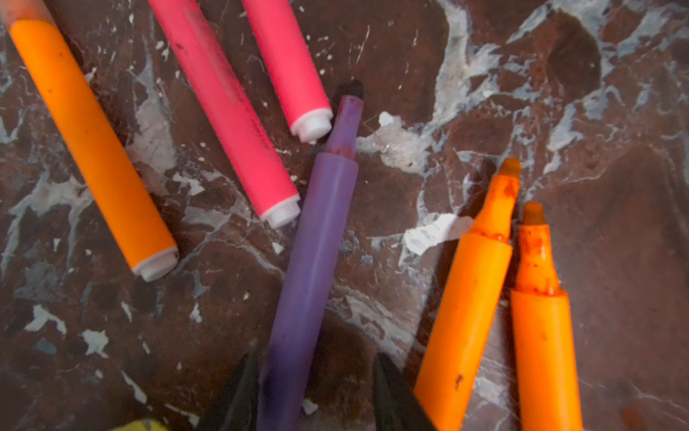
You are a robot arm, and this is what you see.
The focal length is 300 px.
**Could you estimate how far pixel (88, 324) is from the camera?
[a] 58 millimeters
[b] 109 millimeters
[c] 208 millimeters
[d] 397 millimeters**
b

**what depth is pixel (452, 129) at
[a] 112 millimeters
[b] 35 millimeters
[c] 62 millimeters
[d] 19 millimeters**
a

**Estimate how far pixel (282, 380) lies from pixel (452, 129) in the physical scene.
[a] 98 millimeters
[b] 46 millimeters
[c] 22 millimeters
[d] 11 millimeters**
a

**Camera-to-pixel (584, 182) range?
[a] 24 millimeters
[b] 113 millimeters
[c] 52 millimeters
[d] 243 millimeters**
b

